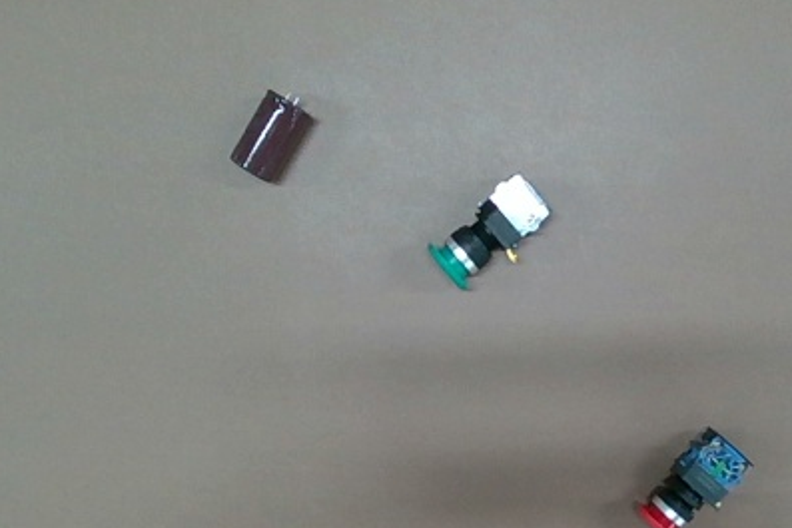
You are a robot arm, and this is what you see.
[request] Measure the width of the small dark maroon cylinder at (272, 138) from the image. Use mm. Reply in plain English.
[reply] The estimated width of the small dark maroon cylinder at (272, 138) is 31 millimetres.
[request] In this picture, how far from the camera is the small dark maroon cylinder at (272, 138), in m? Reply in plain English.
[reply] In this image, the depth of the small dark maroon cylinder at (272, 138) is roughly 0.48 metres.
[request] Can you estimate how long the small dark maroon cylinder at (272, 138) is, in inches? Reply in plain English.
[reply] The longest side of the small dark maroon cylinder at (272, 138) is approximately 2 inches.
